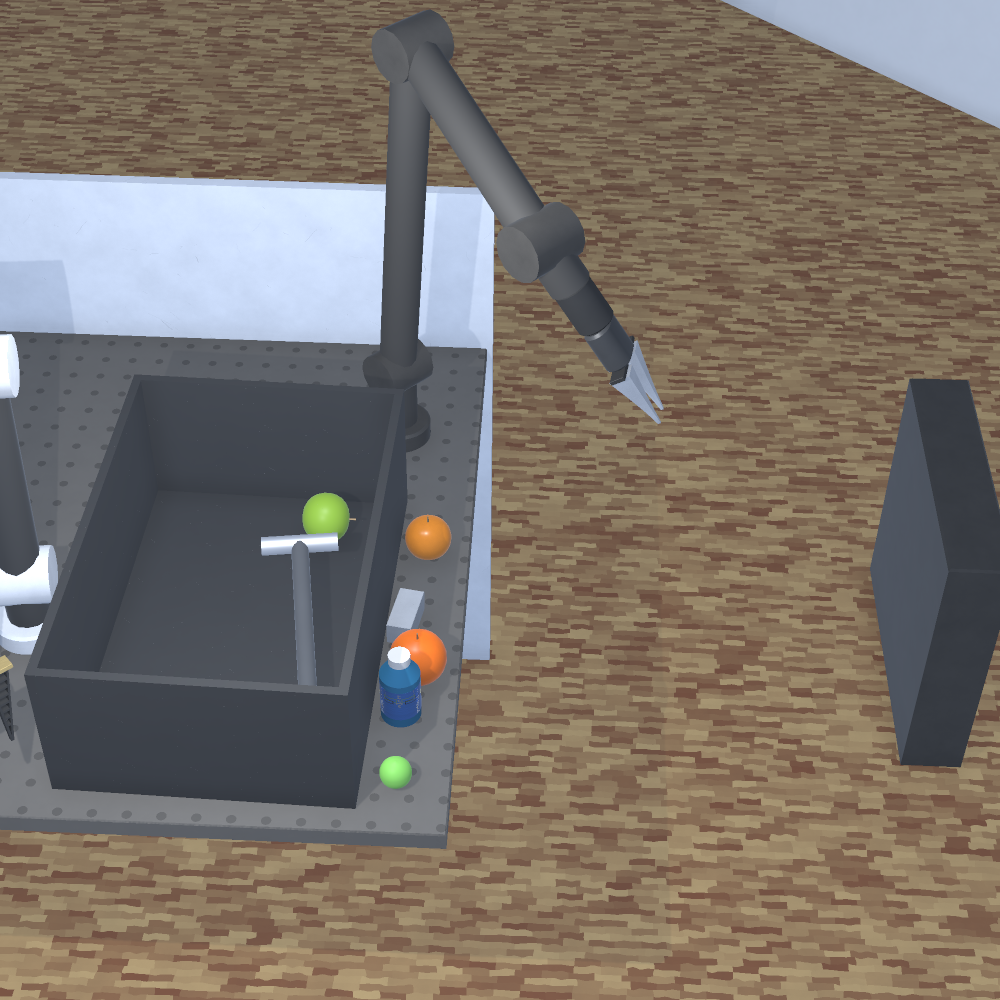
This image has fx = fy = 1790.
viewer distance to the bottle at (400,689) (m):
2.37
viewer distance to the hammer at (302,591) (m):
2.50
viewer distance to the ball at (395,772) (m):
2.32
